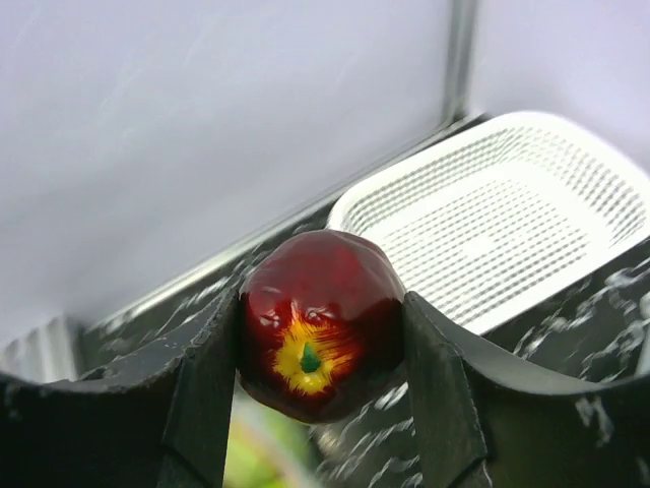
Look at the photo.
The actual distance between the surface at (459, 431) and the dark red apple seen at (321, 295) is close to 5.4 cm.
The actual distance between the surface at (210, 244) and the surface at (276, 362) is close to 53.3 cm.
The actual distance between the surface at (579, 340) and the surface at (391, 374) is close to 42.3 cm.
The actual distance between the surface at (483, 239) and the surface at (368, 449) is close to 30.6 cm.
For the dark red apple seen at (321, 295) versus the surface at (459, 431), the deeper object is the dark red apple seen at (321, 295).
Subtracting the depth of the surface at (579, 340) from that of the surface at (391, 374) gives -32.1 cm.
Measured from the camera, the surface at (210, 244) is 62.2 cm away.
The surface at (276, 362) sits 11.8 cm from the camera.
